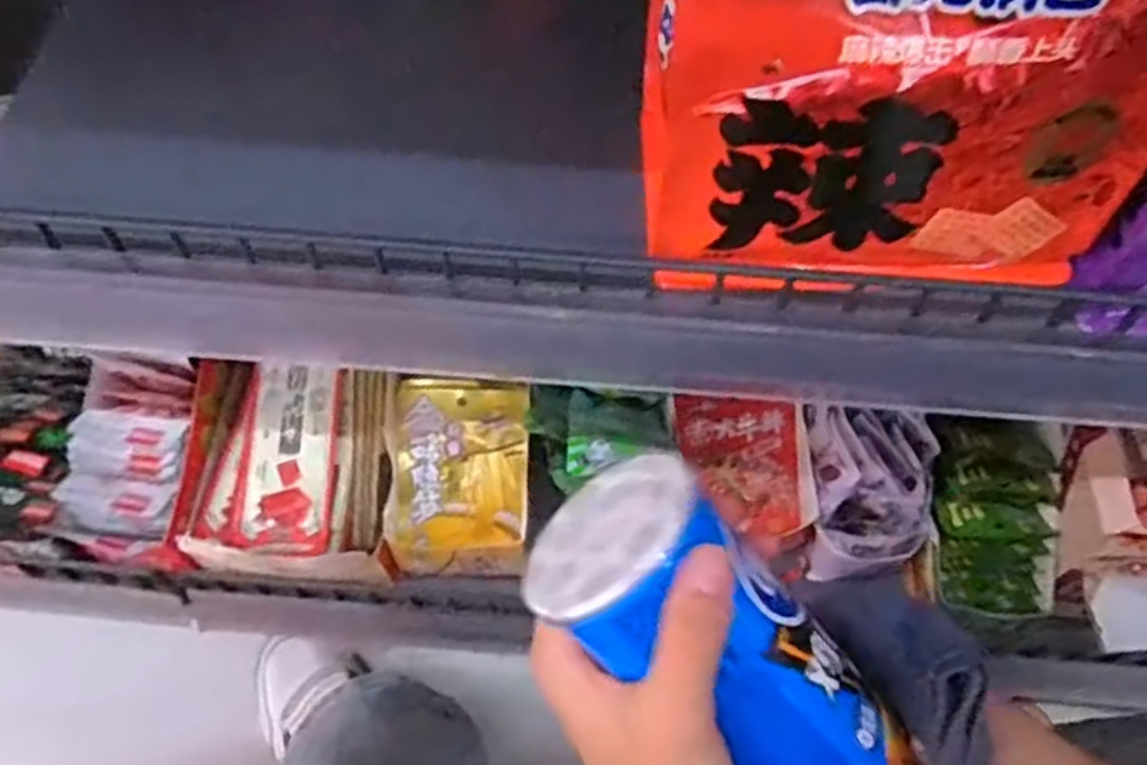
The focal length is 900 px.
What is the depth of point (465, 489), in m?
0.662
